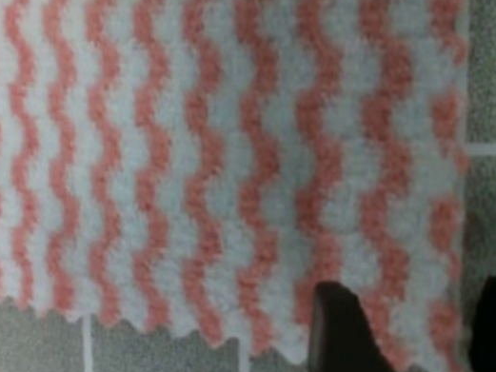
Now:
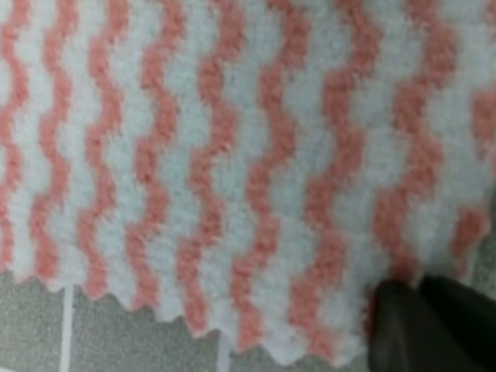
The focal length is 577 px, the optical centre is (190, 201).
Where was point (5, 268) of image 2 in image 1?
[27, 305]
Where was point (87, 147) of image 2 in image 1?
[93, 185]
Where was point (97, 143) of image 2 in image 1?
[101, 180]
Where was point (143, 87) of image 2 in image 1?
[137, 125]
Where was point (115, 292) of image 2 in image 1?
[129, 317]
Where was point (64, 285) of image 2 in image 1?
[81, 315]
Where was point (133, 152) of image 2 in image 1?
[134, 185]
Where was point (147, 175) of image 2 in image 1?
[147, 204]
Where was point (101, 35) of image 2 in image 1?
[97, 84]
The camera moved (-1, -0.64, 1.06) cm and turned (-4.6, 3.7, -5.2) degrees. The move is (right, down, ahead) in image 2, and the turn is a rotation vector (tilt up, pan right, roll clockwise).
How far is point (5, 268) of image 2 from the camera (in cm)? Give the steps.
Match in image 1: (27, 305)
Lens distortion: small
Corrected for the turn = (27, 305) rotated by (4.6, -3.7, 5.2) degrees = (-19, 242)
Disparity in y = 242 - 268 = -26 px
Pixels from centre = 242 - 201 = 41 px
Depth = (focal length · move down - pixels from centre · move ahead) / disparity = (577 · (-0.64) - 41 · 1.06) / (-26) = (-369.28 - 43.46) / (-26) = -412.74 / (-26) = 15.9 cm
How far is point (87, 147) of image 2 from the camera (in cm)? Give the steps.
Match in image 1: (93, 185)
Lens distortion: small
Corrected for the turn = (93, 185) rotated by (4.6, -3.7, 5.2) degrees = (58, 127)
Disparity in x = 58 - 87 = -29 px
Pixels from centre = 58 - 190 = -132 px
Depth = (focal length · move right - pixels from centre · move ahead) / disparity = (577 · (-1) - (-132) · 1.06) / (-29) = (-577 - (-139.92)) / (-29) = -437.08 / (-29) = 15.1 cm
